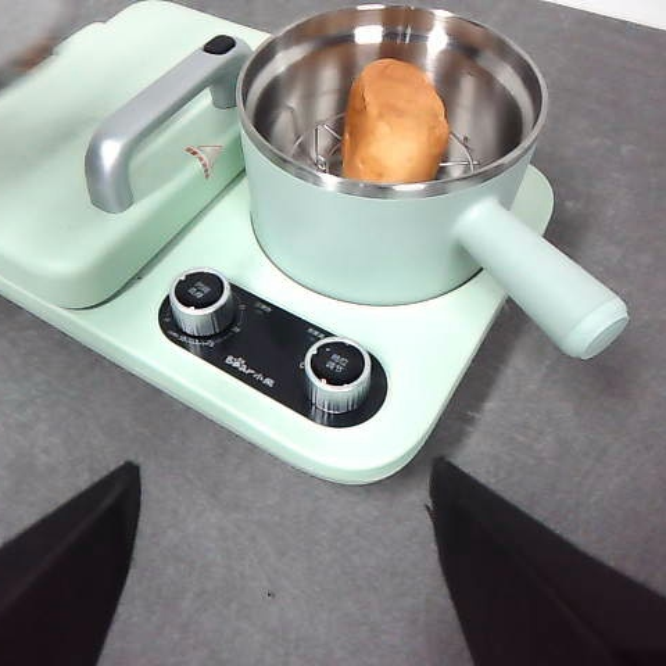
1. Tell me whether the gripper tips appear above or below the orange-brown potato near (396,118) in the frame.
below
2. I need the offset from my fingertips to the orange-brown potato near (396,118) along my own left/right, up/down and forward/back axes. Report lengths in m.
right 0.058 meters, up 0.057 meters, forward 0.231 meters
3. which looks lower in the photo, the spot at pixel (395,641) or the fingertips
the spot at pixel (395,641)
